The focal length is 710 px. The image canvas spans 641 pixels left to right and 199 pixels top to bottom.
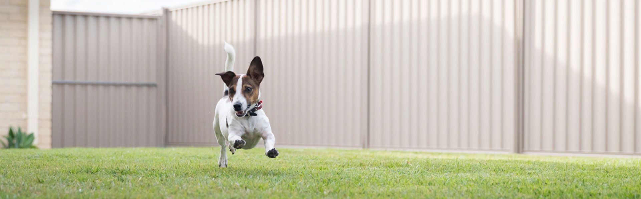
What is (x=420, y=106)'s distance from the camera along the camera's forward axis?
32.4 feet

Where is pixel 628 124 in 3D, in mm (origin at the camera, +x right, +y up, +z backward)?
(3566, -284, -8242)

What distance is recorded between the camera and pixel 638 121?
820 centimetres

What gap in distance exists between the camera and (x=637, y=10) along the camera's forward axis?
8133mm

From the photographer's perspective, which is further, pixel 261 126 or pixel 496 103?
pixel 496 103

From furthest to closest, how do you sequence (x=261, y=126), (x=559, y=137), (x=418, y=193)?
(x=559, y=137)
(x=261, y=126)
(x=418, y=193)

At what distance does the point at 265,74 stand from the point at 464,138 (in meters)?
3.49

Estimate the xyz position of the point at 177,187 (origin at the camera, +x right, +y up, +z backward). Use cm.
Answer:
(-78, -48, -386)

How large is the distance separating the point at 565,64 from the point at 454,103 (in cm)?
156

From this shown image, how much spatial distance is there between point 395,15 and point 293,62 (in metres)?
1.93

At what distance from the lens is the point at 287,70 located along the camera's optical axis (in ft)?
36.8

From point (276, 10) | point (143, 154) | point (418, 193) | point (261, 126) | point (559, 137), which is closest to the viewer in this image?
point (418, 193)

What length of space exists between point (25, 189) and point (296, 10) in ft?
25.2

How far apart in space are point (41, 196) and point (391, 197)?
1.72m

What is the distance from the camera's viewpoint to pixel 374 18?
10.3m

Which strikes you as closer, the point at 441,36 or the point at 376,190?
the point at 376,190

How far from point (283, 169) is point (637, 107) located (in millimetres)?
4913

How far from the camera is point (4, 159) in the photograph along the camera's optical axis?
20.3ft

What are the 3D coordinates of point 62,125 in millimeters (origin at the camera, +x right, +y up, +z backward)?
(-4365, -438, -12047)

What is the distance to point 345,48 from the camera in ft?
34.8

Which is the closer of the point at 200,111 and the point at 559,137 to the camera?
the point at 559,137

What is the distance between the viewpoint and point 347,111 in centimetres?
1066

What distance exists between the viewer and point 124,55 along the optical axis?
12.4 metres
